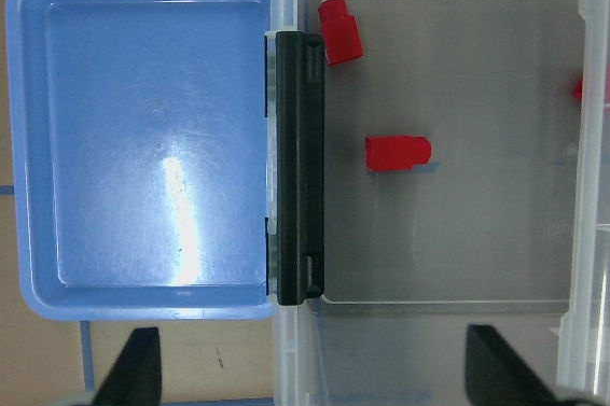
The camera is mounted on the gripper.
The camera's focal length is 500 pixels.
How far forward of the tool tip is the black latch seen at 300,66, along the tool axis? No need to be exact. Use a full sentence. Looking down the gripper's axis, the fingertips are behind the black latch seen at 300,66 by 0.17 meters.
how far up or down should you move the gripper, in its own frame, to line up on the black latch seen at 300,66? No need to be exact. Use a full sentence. Relative to where the jaws point in the wrist view, the black latch seen at 300,66 is 0.10 meters up.
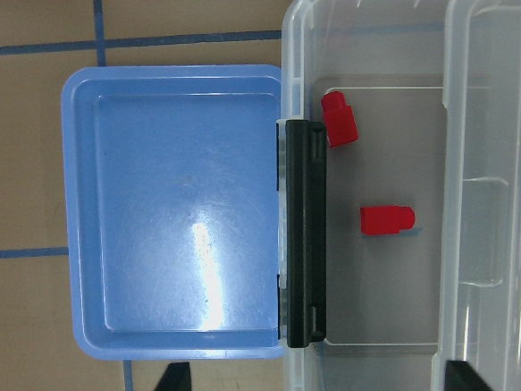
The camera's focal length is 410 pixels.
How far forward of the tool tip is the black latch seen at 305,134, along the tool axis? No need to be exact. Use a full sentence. Looking down the gripper's axis, the fingertips are behind the black latch seen at 305,134 by 0.17 meters.
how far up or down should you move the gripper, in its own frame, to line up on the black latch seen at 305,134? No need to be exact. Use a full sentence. Relative to where the jaws point in the wrist view, the black latch seen at 305,134 is 0.10 meters up.
